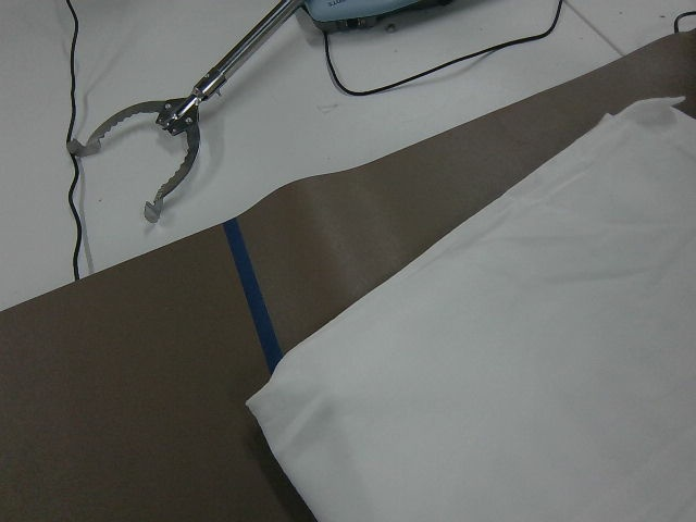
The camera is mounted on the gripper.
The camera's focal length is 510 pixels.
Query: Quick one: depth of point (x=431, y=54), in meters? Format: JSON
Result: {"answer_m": 0.547}
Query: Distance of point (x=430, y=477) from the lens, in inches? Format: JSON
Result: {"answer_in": 9.3}
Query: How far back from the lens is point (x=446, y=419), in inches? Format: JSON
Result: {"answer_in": 9.8}
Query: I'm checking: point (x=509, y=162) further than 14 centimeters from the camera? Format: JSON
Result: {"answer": true}
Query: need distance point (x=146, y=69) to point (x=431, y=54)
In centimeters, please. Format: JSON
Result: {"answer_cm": 33.9}
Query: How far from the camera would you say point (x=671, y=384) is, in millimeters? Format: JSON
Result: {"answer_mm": 254}
